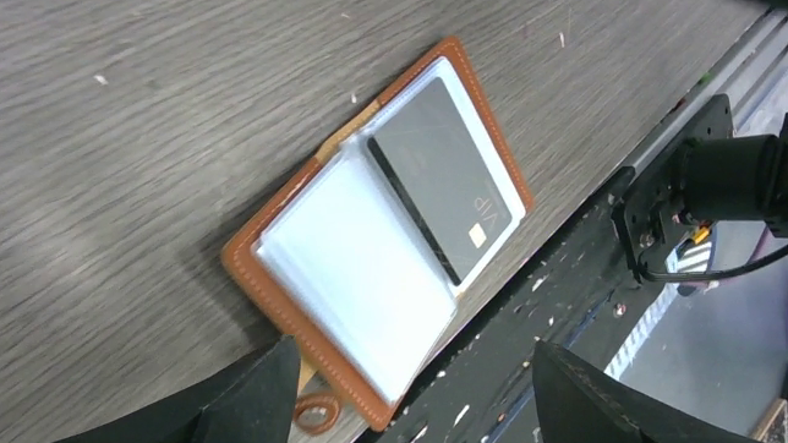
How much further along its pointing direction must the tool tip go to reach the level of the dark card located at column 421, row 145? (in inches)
about 4.7 inches
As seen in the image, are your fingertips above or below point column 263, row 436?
above
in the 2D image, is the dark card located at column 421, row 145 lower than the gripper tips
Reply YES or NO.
NO
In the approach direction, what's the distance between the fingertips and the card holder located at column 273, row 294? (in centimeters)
about 3.7 centimeters
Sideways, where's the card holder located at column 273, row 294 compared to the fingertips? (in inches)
left 2.0 inches
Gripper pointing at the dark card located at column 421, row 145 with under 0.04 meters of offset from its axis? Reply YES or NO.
YES
